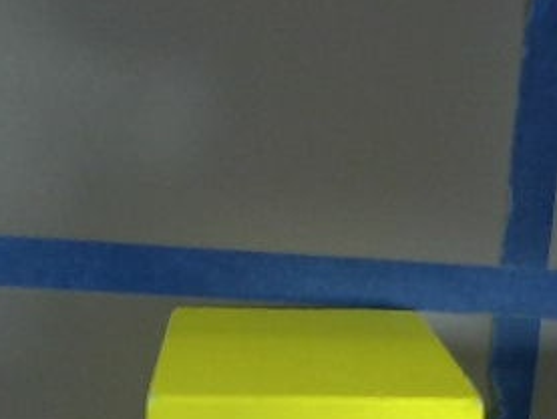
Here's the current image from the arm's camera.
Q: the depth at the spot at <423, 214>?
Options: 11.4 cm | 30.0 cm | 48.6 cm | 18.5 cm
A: 18.5 cm
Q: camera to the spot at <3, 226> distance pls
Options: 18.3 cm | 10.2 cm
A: 18.3 cm
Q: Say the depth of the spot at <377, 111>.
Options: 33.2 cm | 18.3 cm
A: 18.3 cm
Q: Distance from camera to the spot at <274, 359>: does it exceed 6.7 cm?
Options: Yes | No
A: Yes
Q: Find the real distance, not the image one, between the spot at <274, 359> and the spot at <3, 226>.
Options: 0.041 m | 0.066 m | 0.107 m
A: 0.066 m
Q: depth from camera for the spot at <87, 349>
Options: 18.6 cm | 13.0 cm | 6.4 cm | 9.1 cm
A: 18.6 cm
